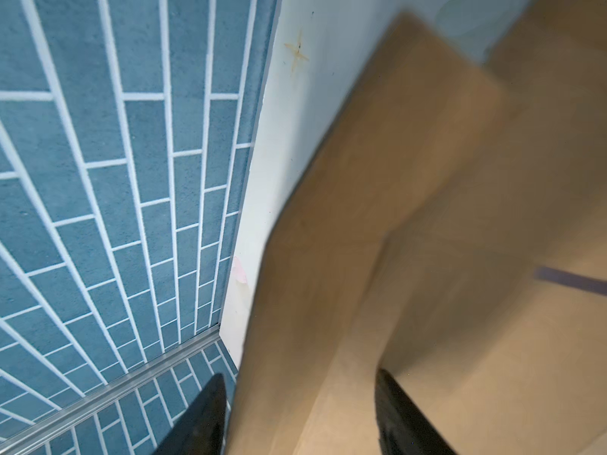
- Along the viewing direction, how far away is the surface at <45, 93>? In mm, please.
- I'd say 198 mm.
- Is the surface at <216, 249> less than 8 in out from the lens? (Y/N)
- N
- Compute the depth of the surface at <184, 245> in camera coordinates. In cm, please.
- 41.8 cm, roughly.
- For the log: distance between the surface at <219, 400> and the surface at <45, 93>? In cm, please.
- ~25.7 cm
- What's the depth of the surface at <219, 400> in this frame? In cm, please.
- I'd estimate 8.1 cm.
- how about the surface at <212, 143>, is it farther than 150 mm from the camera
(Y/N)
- Y
